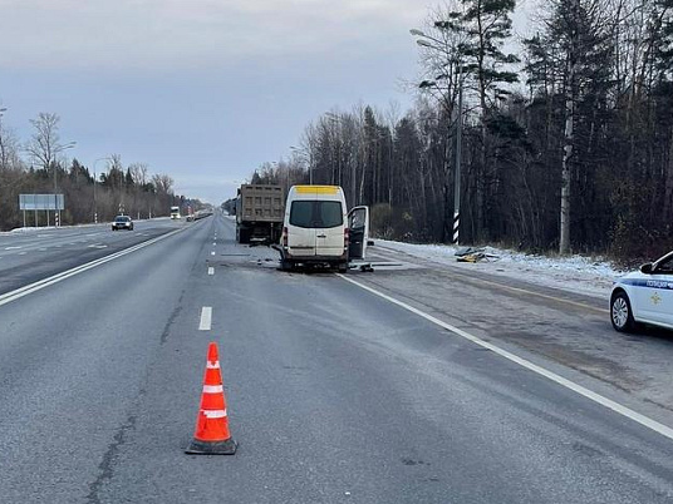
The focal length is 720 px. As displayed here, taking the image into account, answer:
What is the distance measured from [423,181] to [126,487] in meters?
63.2

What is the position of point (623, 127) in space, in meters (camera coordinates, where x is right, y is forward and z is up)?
(12.33, 31.34, 5.37)

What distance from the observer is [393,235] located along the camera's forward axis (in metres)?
55.0

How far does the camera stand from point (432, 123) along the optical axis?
67.9m

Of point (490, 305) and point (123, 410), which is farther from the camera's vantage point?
point (490, 305)

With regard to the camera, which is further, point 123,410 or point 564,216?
point 564,216

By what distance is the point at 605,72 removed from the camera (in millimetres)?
31662

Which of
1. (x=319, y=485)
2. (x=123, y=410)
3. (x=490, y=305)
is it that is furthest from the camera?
(x=490, y=305)

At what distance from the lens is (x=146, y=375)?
753 cm

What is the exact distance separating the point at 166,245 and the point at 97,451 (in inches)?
1407

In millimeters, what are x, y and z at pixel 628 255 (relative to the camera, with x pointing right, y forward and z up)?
(9465, 23648, -102)

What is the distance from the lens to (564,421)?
608 cm

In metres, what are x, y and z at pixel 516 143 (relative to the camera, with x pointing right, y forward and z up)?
(10.15, 40.91, 6.13)

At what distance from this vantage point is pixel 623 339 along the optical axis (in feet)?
34.9

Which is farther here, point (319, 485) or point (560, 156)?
point (560, 156)

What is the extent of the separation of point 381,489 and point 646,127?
29.3 metres

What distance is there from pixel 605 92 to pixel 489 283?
54.1 ft

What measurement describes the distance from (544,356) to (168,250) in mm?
27802

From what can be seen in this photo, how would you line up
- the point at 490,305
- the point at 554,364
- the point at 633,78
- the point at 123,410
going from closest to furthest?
the point at 123,410
the point at 554,364
the point at 490,305
the point at 633,78

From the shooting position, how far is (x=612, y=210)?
30073 millimetres

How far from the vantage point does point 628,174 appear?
92.4ft

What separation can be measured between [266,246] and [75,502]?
35826 mm

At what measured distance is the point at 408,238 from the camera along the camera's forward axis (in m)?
51.4
